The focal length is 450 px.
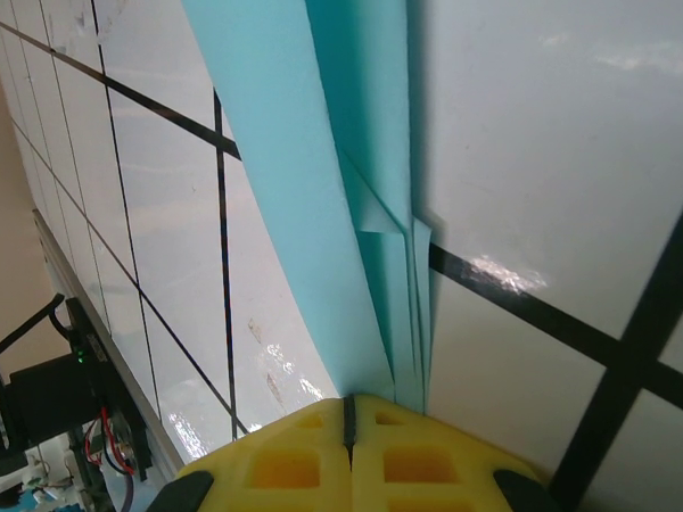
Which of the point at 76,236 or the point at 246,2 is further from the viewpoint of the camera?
the point at 76,236

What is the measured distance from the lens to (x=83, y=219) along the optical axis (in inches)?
11.99

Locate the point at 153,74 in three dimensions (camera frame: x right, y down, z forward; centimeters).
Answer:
(-5.8, -5.6, 13.8)

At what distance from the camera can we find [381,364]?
0.083 metres

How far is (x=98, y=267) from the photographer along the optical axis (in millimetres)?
308

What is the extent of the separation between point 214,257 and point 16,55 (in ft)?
1.098

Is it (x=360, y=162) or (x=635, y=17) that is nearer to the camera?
(x=635, y=17)

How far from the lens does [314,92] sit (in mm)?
70

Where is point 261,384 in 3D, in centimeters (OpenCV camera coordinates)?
(-2.4, 3.9, 13.6)

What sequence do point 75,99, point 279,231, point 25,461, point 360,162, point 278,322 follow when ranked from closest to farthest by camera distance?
point 360,162 < point 279,231 < point 278,322 < point 75,99 < point 25,461

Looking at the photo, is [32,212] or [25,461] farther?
[32,212]

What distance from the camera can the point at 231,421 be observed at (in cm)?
16.9

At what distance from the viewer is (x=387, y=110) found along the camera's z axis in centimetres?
6.5

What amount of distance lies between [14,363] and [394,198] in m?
0.786

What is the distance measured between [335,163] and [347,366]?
1.64 inches

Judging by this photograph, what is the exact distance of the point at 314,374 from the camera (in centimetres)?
10.9

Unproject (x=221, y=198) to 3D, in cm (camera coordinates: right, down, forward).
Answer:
(-3.3, -1.6, 12.3)

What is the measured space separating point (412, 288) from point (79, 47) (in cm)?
20.4

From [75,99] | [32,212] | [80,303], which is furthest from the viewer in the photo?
[32,212]

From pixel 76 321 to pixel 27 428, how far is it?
0.108 m

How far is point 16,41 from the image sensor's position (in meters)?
0.329

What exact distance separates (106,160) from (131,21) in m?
0.090

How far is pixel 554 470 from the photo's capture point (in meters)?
0.062
